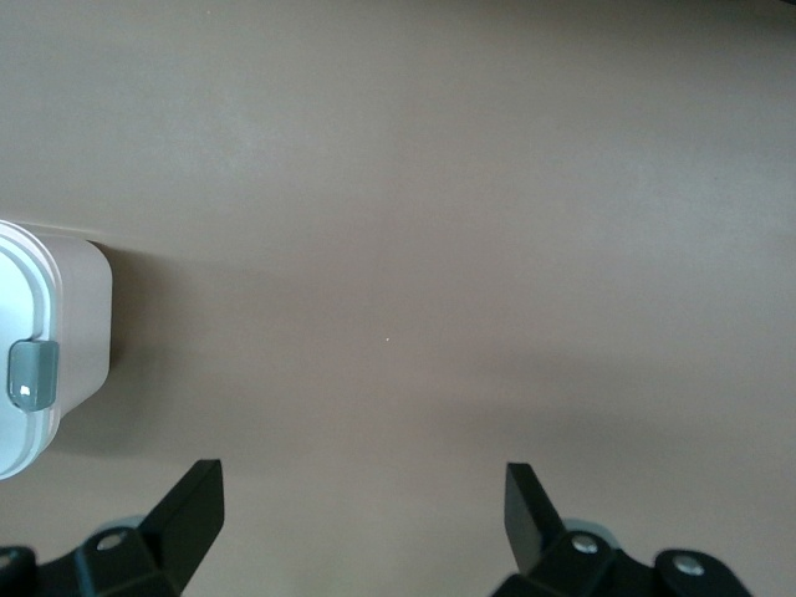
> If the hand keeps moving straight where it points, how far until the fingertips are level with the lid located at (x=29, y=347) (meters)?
0.274 m from the fingertips.
